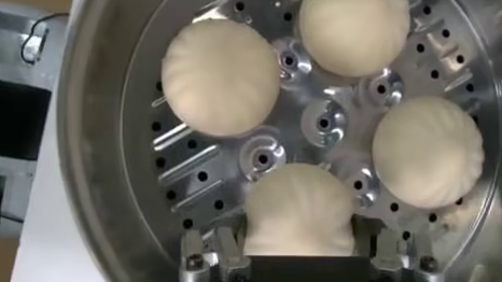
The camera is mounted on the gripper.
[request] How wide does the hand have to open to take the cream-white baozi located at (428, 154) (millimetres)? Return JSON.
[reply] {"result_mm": 69}
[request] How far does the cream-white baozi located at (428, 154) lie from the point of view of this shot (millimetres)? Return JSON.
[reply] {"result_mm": 216}
